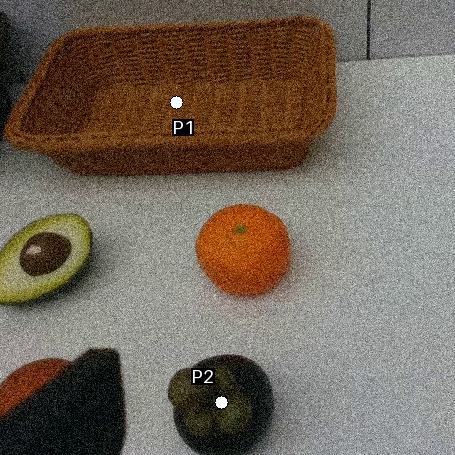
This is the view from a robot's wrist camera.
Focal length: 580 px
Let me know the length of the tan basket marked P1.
At full length, the tan basket marked P1 measures close to 311 mm.

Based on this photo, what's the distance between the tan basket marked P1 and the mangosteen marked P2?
The tan basket marked P1 and the mangosteen marked P2 are 405 mm apart.

